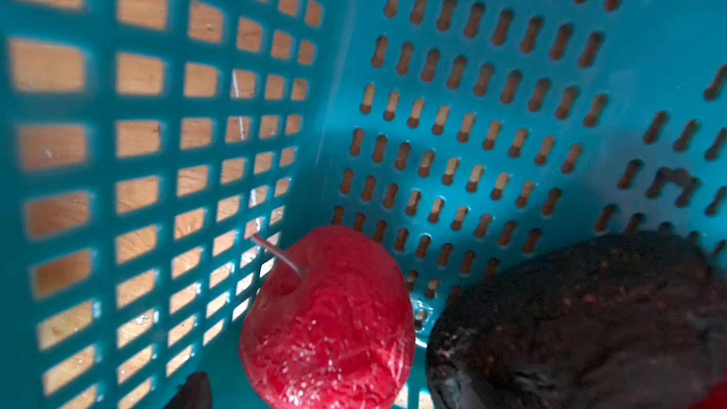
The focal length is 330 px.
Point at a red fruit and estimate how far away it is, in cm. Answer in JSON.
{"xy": [328, 326], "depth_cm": 9.3}
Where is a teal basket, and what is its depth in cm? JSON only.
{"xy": [499, 90], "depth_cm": 11.1}
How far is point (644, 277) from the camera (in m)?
0.09
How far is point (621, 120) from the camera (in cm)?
10.6
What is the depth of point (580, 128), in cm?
10.9
